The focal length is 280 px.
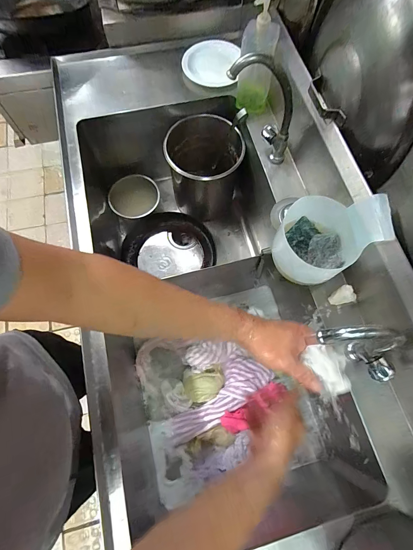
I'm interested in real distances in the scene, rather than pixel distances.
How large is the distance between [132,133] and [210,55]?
1.093 feet

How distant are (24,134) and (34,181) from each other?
81.1cm

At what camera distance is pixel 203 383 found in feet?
2.613

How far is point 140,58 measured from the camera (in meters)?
0.908

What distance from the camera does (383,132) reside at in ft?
1.687

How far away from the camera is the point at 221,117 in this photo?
864 mm

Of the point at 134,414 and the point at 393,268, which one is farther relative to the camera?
the point at 134,414

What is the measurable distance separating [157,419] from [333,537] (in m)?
0.483

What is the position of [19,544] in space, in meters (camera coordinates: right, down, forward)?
(-0.179, 0.258, 0.269)

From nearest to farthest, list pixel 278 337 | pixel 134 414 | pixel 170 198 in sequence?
pixel 278 337 < pixel 134 414 < pixel 170 198

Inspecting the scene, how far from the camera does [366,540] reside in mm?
454

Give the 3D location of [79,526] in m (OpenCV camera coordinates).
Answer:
(-0.532, 1.053, 1.177)

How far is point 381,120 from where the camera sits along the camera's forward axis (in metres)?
0.508

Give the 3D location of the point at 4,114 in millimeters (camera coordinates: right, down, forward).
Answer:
(-739, -589, 1051)

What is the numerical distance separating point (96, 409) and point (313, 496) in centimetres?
58.1

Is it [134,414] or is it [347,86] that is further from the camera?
[134,414]

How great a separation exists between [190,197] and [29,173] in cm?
137.5

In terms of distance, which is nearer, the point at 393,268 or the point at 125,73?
the point at 393,268

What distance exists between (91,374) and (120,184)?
0.679 meters

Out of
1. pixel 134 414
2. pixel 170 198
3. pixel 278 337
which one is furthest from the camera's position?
pixel 170 198

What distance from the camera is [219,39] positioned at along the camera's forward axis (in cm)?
90.4

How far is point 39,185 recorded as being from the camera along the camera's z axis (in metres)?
1.812

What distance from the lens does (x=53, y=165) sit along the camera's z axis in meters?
1.939
